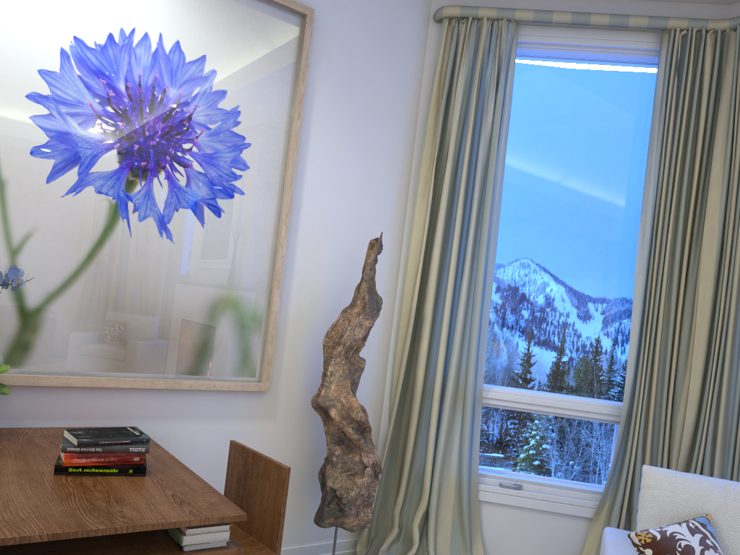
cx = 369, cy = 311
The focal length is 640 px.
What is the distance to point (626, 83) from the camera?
2.74 metres

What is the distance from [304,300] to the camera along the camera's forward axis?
99.6 inches

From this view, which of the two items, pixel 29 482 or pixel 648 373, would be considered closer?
pixel 29 482

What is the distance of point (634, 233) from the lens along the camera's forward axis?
107 inches

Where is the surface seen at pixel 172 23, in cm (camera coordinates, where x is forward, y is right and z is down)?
(215, -66, -97)

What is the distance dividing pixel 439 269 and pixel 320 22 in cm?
108

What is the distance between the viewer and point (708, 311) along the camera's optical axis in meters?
2.50

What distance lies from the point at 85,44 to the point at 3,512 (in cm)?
144

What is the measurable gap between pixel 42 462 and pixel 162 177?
100cm

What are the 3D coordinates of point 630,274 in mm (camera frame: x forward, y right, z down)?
(2729, 1111, -160)

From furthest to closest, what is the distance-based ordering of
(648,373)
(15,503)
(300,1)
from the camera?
1. (648,373)
2. (300,1)
3. (15,503)

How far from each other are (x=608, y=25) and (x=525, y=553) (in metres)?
2.22

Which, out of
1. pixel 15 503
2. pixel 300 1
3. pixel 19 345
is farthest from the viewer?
pixel 300 1

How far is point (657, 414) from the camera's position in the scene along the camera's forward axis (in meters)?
2.61

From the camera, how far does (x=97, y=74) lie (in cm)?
203

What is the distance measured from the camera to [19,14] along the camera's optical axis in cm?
189

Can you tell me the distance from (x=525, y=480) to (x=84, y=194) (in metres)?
2.03

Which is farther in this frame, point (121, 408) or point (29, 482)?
point (121, 408)

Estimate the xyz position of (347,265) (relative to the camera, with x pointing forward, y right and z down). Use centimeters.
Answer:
(263, -9, -19)

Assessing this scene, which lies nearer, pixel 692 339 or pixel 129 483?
pixel 129 483

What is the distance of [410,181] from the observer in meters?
2.79

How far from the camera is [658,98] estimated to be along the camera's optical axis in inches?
103

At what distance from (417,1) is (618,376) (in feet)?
5.96
